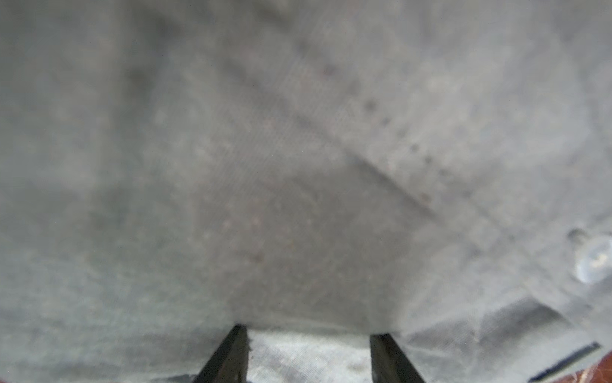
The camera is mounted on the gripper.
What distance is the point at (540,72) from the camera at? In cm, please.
5.0 centimetres
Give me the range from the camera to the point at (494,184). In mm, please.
61 millimetres
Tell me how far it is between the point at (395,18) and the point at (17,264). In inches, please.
4.2 inches
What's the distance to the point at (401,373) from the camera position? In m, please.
0.067 metres
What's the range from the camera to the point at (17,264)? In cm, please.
6.7 centimetres
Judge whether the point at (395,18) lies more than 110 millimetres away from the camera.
nope
